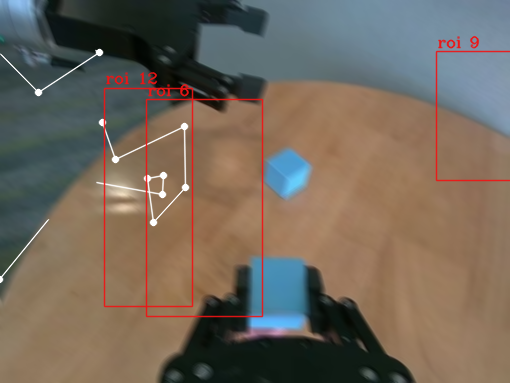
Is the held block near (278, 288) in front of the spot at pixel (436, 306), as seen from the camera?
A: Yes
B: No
A
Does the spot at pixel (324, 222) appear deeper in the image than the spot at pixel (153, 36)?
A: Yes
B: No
A
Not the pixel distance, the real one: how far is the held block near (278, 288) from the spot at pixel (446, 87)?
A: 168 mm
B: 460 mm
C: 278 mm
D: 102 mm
B
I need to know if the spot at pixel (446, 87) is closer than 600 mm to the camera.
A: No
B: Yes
B
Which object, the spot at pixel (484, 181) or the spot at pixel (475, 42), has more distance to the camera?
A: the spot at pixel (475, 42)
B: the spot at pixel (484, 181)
A
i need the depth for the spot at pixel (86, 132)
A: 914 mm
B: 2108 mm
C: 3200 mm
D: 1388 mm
D
